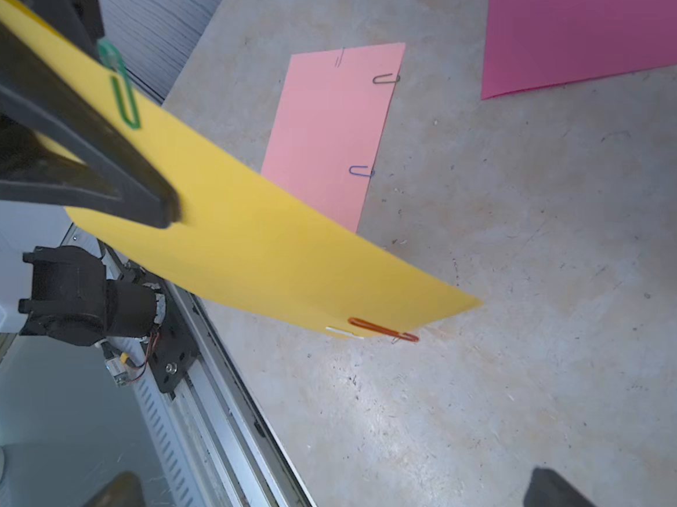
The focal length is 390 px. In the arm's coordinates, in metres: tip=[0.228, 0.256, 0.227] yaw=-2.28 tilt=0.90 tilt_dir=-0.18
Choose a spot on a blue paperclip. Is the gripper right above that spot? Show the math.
Blue paperclip: pixel (359, 171)
Going straight down, the gripper lands at: (505, 414)
Error right in the image ≈ -0.109 m
Error up in the image ≈ 0.194 m
Image right, in the arm's axes = (cos(yaw), sin(yaw)) = (cos(-2.28), sin(-2.28)) = (-0.651, -0.759)
Image up, in the arm's axes = (-sin(yaw), cos(yaw)) = (0.759, -0.651)
Move = error right × image right + error up × image up = -0.109 × (-0.651, -0.759) + 0.194 × (0.759, -0.651) = (0.218, -0.044) m
Target = tip + move = (0.228, 0.256) + (0.218, -0.044) = (0.446, 0.212) m
Distance to move = √(0.218² + (-0.044)²) = 0.222 m
Lined up (within 0.02 m)? 0.222 ≥ 0.02, so no
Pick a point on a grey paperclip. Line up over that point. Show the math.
Grey paperclip: pixel (386, 79)
Going straight down, the gripper lands at: (505, 414)
Error right in the image ≈ -0.076 m
Error up in the image ≈ 0.275 m
Image right, in the arm's axes = (cos(yaw), sin(yaw)) = (cos(-2.28), sin(-2.28)) = (-0.651, -0.759)
Image up, in the arm's axes = (-sin(yaw), cos(yaw)) = (0.759, -0.651)
Move = error right × image right + error up × image up = -0.076 × (-0.651, -0.759) + 0.275 × (0.759, -0.651) = (0.258, -0.121) m
Target = tip + move = (0.228, 0.256) + (0.258, -0.121) = (0.486, 0.135) m
Distance to move = √(0.258² + (-0.121)²) = 0.285 m
Lined up before moving (within 0.02 m)? 0.285 ≥ 0.02, so no
